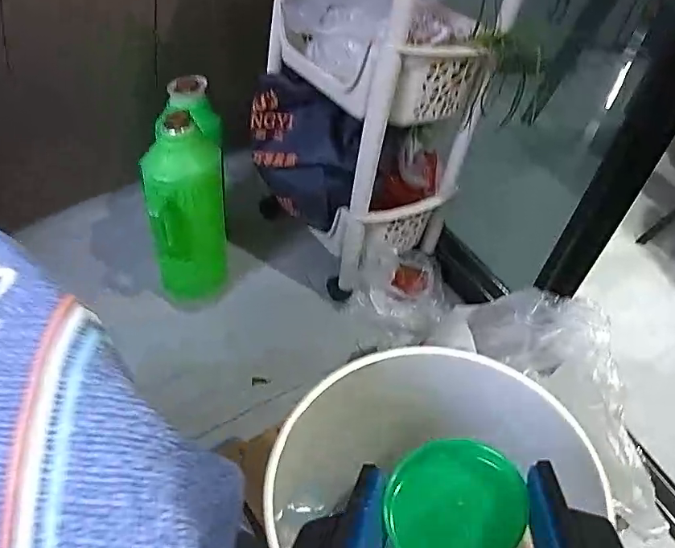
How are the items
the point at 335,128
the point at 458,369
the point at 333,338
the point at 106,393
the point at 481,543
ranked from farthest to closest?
1. the point at 333,338
2. the point at 335,128
3. the point at 458,369
4. the point at 106,393
5. the point at 481,543

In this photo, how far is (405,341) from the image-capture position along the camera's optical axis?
2.941 feet

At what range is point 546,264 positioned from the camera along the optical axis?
78.0 cm

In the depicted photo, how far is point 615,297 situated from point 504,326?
0.52 metres

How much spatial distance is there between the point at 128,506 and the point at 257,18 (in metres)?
1.06

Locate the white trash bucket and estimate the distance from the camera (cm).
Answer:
[329,412], 29.4 cm

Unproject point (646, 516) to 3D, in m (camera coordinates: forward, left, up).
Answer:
(0.433, -0.344, -0.274)

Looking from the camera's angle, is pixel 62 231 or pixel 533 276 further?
pixel 62 231

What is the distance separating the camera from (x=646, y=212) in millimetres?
1358

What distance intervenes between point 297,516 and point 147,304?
29.30 inches

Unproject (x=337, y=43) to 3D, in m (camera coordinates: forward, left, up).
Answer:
(0.721, 0.018, 0.361)

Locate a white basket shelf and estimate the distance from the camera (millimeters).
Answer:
(394, 58), 601 millimeters

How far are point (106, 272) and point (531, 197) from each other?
0.84 meters

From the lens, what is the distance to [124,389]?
16.4cm

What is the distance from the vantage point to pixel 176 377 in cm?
82.5

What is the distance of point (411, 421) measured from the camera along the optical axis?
348 millimetres

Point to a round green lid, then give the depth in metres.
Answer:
[455,510], 0.115 metres

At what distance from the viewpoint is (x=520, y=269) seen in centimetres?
87.2

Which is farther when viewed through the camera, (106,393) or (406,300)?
(406,300)

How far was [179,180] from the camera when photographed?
73.0 centimetres
